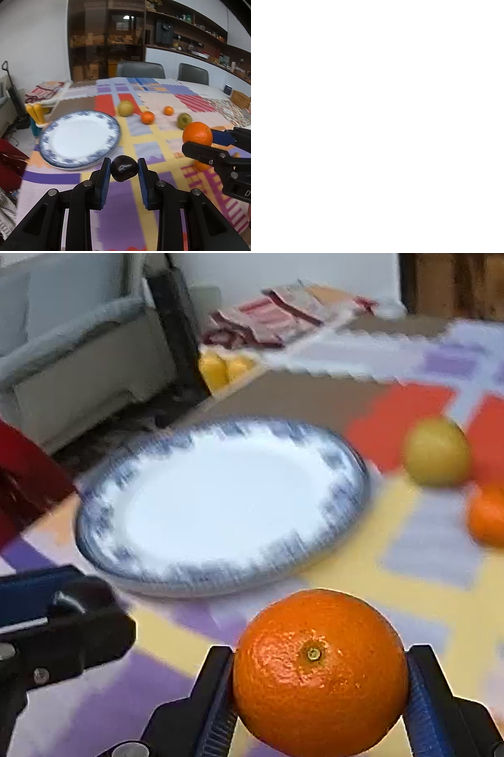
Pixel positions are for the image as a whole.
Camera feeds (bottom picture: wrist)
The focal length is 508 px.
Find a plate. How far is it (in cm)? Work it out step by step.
Position in the image: (222, 517)
Endpoints: (75, 536), (373, 479)
Span in the image = sqrt((373 - 75)**2 + (536 - 479)**2) = 303 px
Physical span ~ 21.6 cm
Distance = focal length * physical span / span in the image = 508 * 21.6 / 303 = 36.2 cm
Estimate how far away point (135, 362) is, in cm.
201.4
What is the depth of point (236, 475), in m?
0.393
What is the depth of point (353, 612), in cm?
10.6
